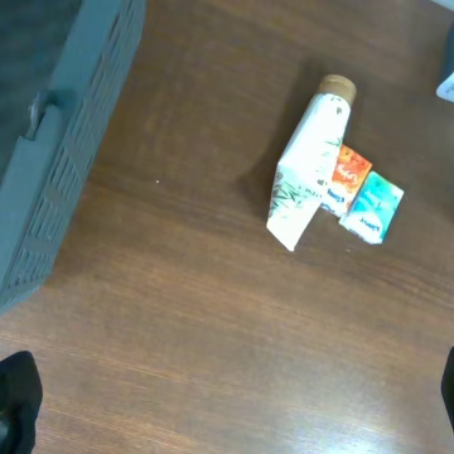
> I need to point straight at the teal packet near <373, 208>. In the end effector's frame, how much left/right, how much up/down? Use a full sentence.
The in-plane displacement from the gripper axis to the teal packet near <373, 208> amounts to 15.4 cm right and 12.3 cm down.
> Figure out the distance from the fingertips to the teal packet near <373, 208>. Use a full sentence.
The Euclidean distance from the gripper fingertips to the teal packet near <373, 208> is 42.9 cm.
